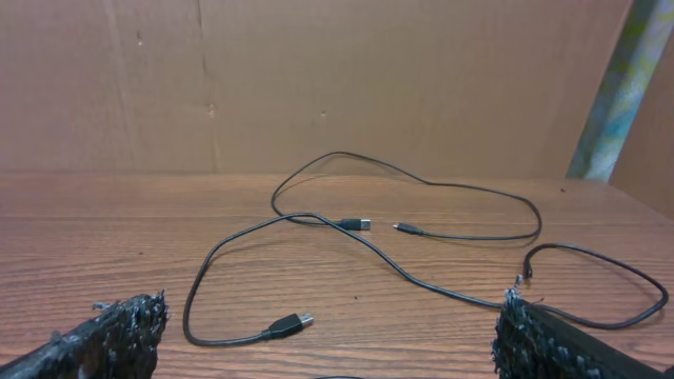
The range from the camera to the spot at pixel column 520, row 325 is 8 cm.
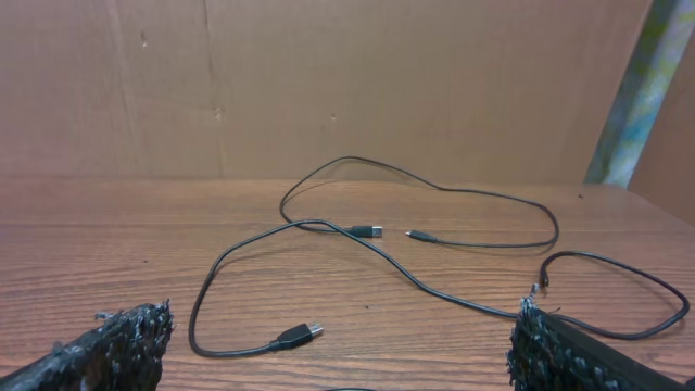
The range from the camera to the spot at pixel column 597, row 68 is 56 cm.
